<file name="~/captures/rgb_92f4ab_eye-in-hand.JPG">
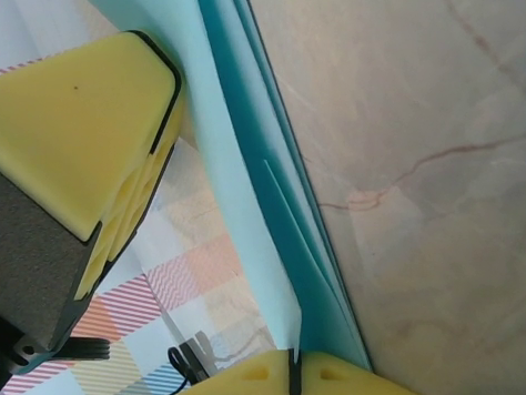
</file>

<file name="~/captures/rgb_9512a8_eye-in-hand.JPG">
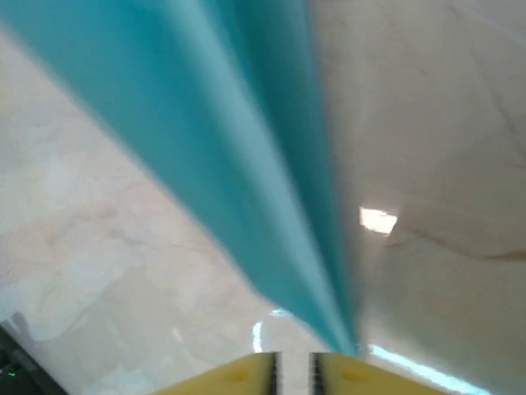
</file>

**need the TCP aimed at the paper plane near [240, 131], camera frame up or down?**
up

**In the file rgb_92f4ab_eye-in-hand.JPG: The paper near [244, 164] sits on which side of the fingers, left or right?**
left

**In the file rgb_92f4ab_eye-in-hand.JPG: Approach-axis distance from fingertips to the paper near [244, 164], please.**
approx. 1.3 centimetres

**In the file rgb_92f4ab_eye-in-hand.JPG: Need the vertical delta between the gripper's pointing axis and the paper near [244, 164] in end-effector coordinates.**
up 4.3 centimetres

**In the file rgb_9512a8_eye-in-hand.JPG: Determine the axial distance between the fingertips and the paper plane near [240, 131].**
approx. 3.2 centimetres

